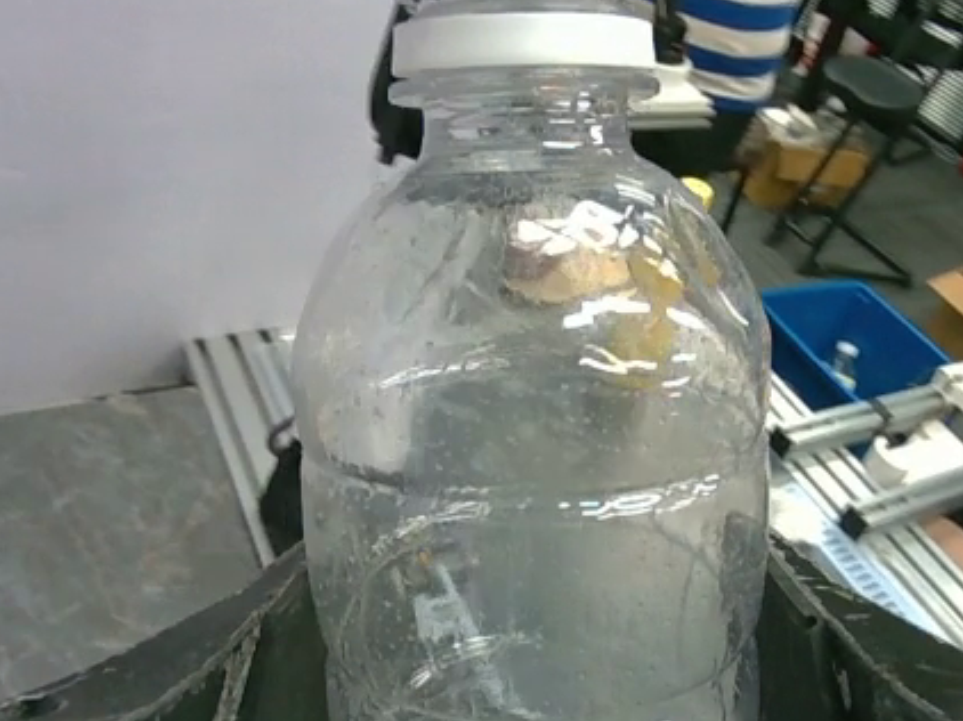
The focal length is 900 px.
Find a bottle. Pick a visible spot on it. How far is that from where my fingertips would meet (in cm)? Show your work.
Where the fingertips would meet: at (546, 521), depth ≈ 14.9 cm
Bottle: at (530, 343), depth ≈ 9.0 cm
Ahead = object depth − fingertip depth = 9.0 − 14.9 = -5.9 cm
Right of the fingertips ≈ -0.1 cm
Down from the fingertips ≈ -2.5 cm
Straight-line distance = √(ahead² + right² + down²) = √((-5.9)² + (-0.1)² + (-2.5)²) = 6.4 cm
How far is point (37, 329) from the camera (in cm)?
74.8
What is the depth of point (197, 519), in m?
0.690
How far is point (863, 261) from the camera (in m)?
2.974
